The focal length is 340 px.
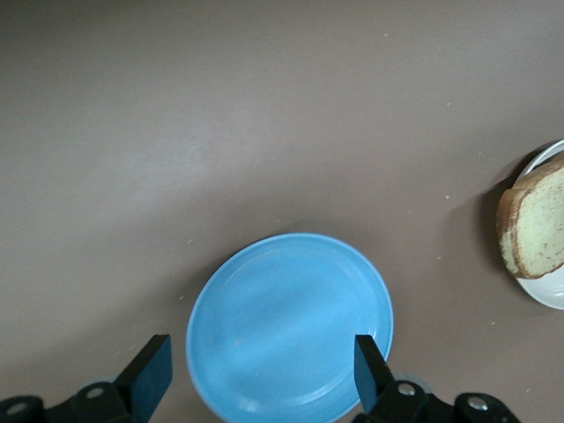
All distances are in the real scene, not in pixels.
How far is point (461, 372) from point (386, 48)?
0.372m

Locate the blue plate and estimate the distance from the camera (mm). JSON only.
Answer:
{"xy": [290, 326], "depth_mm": 337}

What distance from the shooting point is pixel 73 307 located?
0.994 ft

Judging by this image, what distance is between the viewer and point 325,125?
0.335m

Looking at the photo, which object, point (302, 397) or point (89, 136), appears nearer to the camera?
point (89, 136)

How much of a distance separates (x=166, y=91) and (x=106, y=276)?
17.4cm

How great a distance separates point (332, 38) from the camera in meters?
0.328

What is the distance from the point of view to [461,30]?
35.5cm

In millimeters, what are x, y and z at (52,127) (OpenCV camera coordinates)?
(-196, -74, 286)

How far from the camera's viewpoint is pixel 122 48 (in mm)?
291

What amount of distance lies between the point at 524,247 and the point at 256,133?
0.948ft

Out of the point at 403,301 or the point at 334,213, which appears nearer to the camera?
the point at 334,213

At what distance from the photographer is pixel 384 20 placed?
13.28 inches

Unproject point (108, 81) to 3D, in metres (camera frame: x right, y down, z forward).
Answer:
(-0.152, -0.115, 0.291)

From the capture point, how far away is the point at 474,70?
362 millimetres

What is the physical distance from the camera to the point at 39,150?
0.936 ft

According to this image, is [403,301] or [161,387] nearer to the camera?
[161,387]

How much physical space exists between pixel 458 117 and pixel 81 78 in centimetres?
36.7
